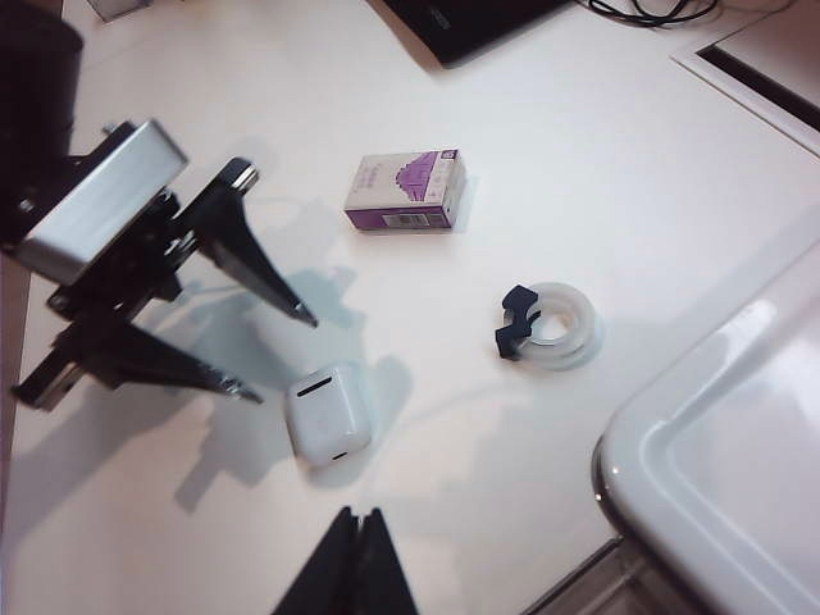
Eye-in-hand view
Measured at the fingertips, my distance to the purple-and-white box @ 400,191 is 13 inches.
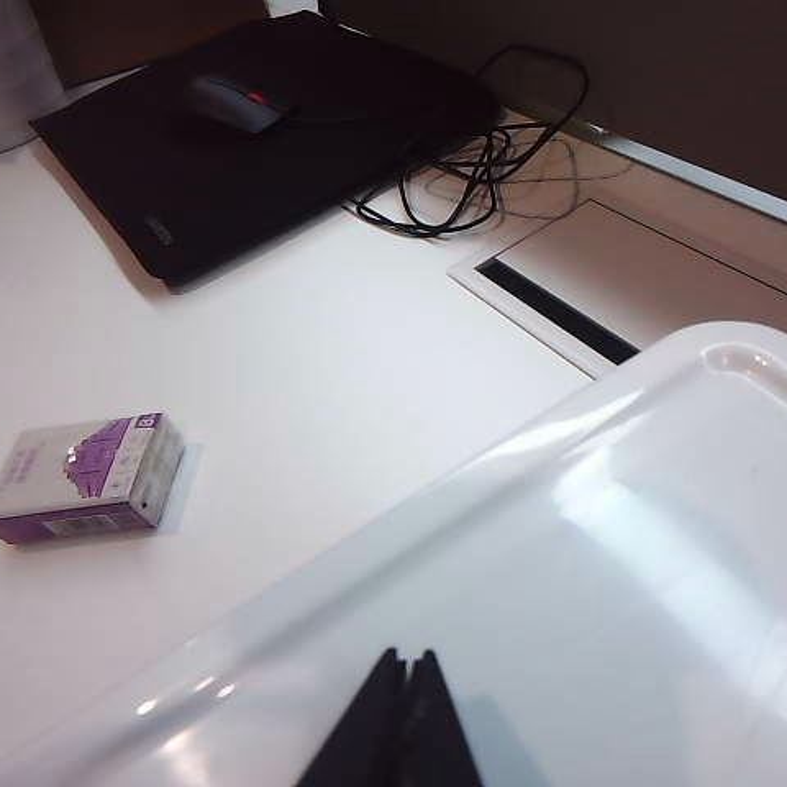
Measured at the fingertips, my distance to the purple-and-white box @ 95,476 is 12 inches.
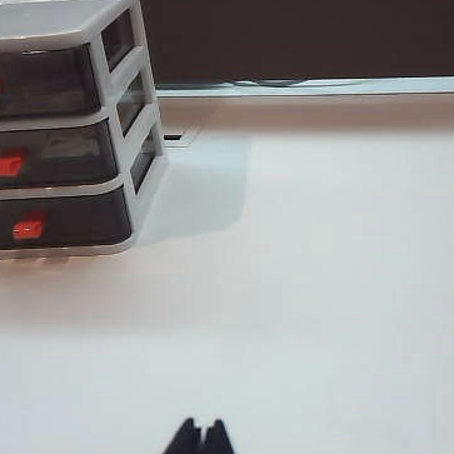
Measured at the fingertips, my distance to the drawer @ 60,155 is 13 inches.
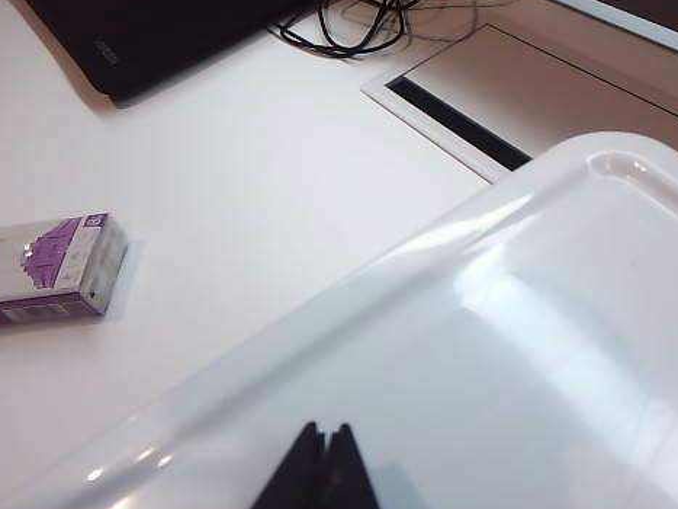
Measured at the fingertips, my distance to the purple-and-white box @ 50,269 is 12 inches.
